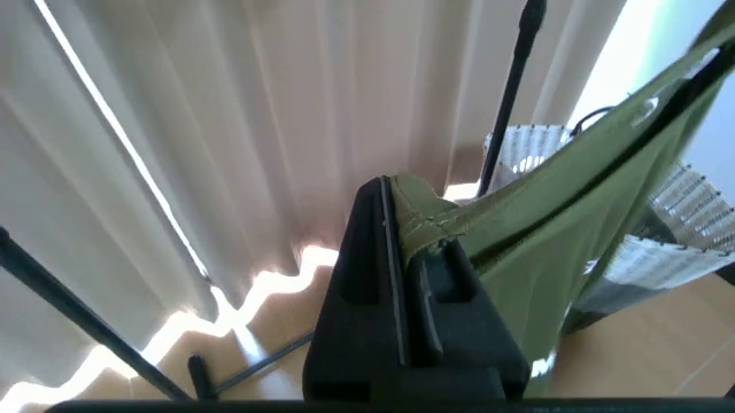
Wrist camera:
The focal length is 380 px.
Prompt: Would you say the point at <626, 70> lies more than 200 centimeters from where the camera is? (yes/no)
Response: No.

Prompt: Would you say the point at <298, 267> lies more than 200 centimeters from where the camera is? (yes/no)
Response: No.

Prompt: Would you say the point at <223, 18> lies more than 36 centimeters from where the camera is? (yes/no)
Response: Yes.

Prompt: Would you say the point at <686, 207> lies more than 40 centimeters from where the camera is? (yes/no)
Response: Yes.

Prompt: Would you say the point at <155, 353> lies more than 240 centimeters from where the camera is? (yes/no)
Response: No.

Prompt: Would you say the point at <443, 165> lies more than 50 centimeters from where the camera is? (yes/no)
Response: Yes.

